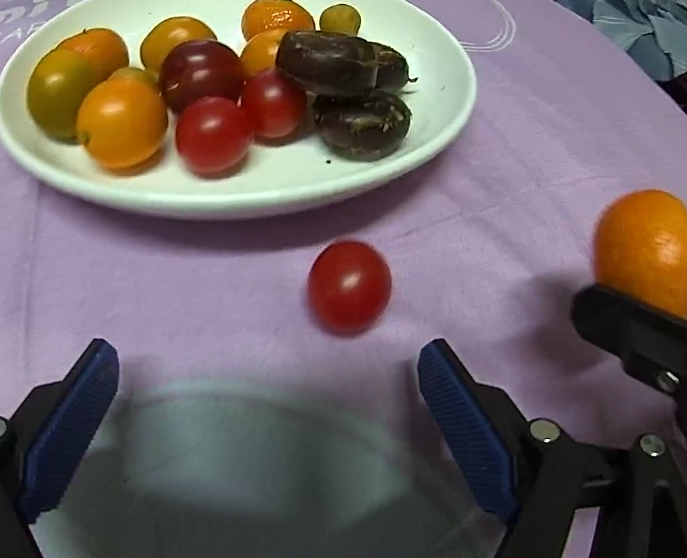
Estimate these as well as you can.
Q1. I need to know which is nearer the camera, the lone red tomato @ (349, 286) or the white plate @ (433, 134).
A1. The lone red tomato is in front.

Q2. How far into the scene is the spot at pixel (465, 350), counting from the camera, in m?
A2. I'd estimate 0.148 m.

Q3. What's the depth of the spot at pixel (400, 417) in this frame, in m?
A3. Close to 0.132 m.

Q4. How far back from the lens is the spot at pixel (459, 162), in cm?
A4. 20.2 cm, roughly.

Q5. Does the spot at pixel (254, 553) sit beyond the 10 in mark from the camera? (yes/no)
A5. No.

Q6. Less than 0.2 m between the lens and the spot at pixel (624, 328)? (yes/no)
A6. Yes.

